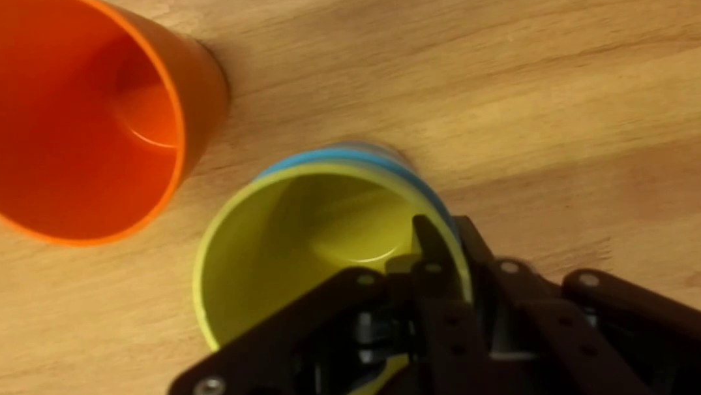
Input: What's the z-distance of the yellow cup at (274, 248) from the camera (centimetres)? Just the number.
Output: 20.6
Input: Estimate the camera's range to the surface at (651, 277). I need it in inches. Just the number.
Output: 9.5
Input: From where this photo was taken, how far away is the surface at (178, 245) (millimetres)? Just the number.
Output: 249
